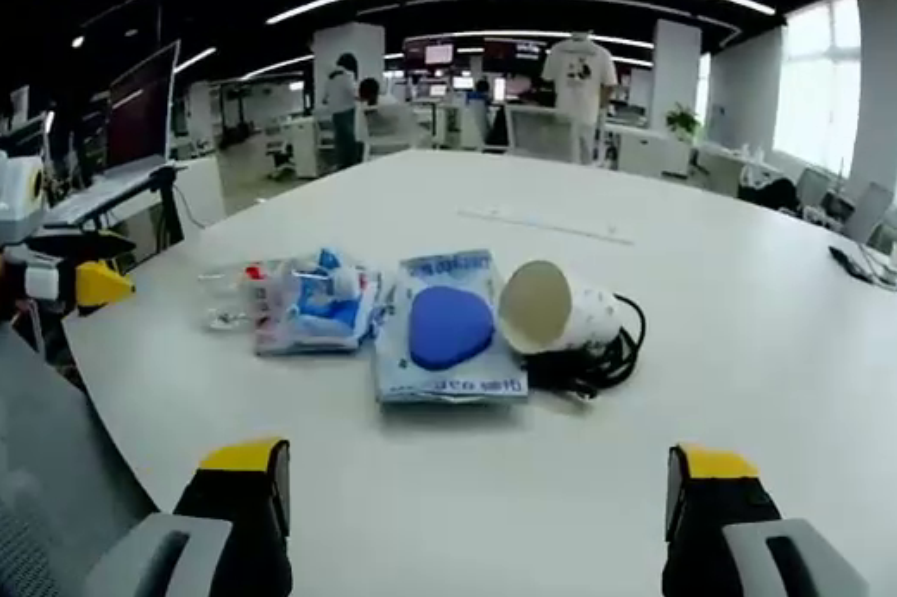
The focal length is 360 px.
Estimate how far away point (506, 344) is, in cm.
29.0
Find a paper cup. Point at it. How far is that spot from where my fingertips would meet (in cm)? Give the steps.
Where the fingertips would meet: pixel (504, 435), depth ~ 12.8 cm
Paper cup: pixel (551, 311), depth ~ 24.8 cm
Forward = object depth - fingertip depth = 24.8 - 12.8 = 12.0 cm
Right of the fingertips ~ 4.2 cm
Down from the fingertips ~ -3.9 cm
Total distance = sqrt(forward**2 + right**2 + down**2) = sqrt(12.0**2 + 4.2**2 + (-3.9)**2) = 13.3 cm
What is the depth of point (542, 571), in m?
0.144
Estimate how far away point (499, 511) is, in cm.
17.8
